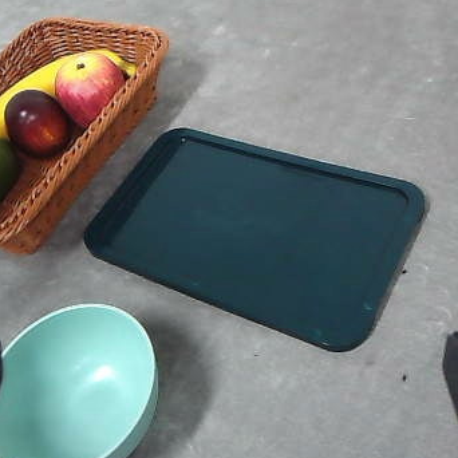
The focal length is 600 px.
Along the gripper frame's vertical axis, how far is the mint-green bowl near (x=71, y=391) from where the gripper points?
down 21.4 cm
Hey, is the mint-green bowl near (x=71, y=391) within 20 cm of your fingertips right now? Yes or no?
no
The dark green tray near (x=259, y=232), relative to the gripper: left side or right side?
right
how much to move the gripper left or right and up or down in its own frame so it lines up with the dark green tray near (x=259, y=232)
right 3.1 cm / down 13.0 cm
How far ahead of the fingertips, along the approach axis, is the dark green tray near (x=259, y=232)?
36.2 cm
